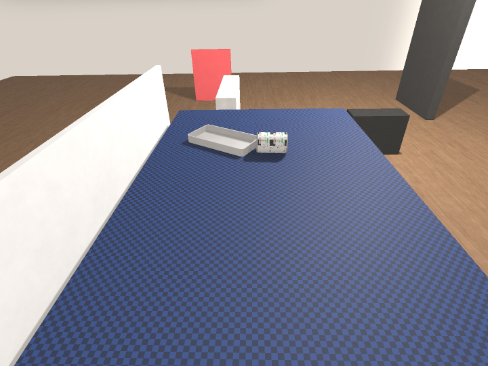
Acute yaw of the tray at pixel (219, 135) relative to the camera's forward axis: 57°
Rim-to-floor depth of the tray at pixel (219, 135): 2.5 cm
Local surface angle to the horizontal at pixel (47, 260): 90°
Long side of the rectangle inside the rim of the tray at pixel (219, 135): 25.6 cm
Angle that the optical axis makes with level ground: 33°
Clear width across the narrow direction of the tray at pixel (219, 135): 12.6 cm
